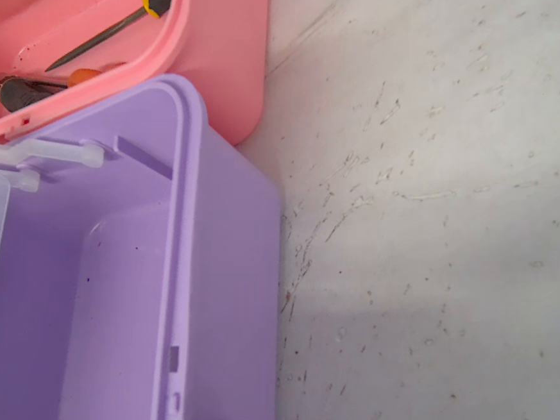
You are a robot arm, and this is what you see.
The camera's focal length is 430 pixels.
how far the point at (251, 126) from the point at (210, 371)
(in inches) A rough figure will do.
About 5 inches.
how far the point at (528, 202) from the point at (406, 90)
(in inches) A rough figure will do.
About 3 inches.
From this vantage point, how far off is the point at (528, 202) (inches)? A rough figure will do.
About 6 inches.
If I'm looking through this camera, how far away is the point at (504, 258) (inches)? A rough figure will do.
About 6 inches.
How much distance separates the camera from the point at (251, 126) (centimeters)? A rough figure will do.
About 23 centimeters.
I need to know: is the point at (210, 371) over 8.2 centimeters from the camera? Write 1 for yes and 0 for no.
1
